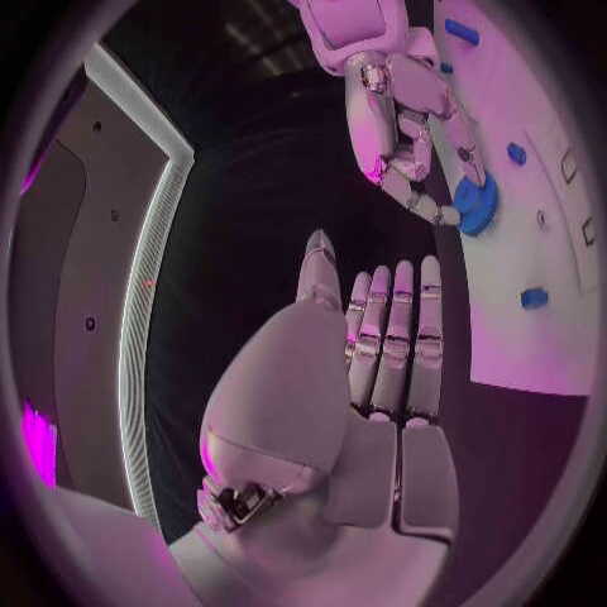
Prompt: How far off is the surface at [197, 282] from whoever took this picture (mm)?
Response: 801 mm

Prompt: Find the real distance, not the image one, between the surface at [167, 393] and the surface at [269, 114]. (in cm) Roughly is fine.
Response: 157 cm

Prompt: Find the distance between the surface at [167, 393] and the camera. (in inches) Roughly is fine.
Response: 30 in

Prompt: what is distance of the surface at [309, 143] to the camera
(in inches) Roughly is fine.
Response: 29 in

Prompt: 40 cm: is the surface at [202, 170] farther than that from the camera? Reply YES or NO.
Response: YES

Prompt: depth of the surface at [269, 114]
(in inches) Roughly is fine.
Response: 35 in

